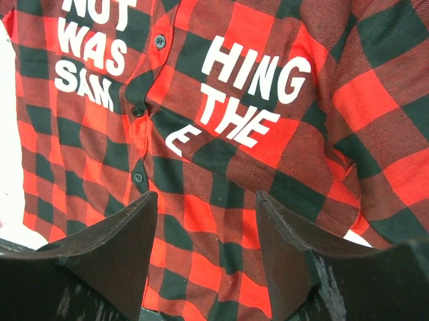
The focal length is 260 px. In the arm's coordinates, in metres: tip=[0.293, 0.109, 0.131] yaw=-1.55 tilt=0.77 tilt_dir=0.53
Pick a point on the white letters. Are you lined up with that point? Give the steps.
White letters: pixel (264, 81)
Spot straight below the gripper: (245, 169)
Error right in the image: about 0.002 m
Error up in the image: about 0.069 m
Image right, in the arm's axes = (cos(yaw), sin(yaw)) = (cos(-1.55), sin(-1.55)) = (0.021, -1.000)
Image up, in the arm's axes = (-sin(yaw), cos(yaw)) = (1.000, 0.021)
Move = error right * image right + error up * image up = 0.002 * (0.021, -1.000) + 0.069 * (1.000, 0.021) = (0.069, -0.001) m
New position = tip + move = (0.293, 0.109) + (0.069, -0.001) = (0.362, 0.108) m
Length of the move = sqrt(0.069^2 + (-0.001)^2) = 0.069 m
Lined up (within 0.02 m)? 0.069 >= 0.02, so no
